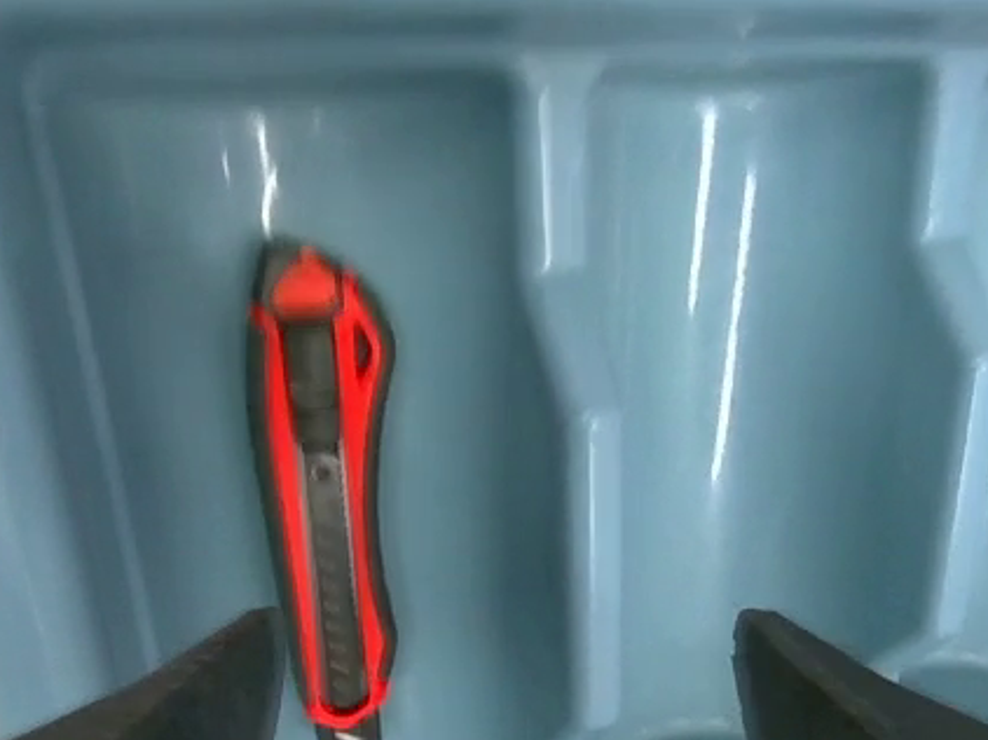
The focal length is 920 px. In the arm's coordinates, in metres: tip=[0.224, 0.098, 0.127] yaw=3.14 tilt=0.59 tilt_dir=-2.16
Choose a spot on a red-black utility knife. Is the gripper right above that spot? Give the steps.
Red-black utility knife: at (317, 338)
Spot straight below the gripper: (360, 430)
Error right in the picture ~ -0.010 m
Error up in the picture ~ 0.027 m
Picture right, in the arm's axes = (cos(yaw), sin(yaw)) = (cos(3.14), sin(3.14)) = (-1.000, 0.002)
Picture up, in the arm's axes = (-sin(yaw), cos(yaw)) = (-0.002, -1.000)
Move = error right * picture right + error up * picture up = -0.010 * (-1.000, 0.002) + 0.027 * (-0.002, -1.000) = (0.010, -0.027) m
New position = tip + move = (0.224, 0.098) + (0.010, -0.027) = (0.234, 0.071) m
Length of the move = sqrt(0.010**2 + (-0.027)**2) = 0.029 m
Lined up (within 0.02 m)? 0.029 >= 0.02, so no
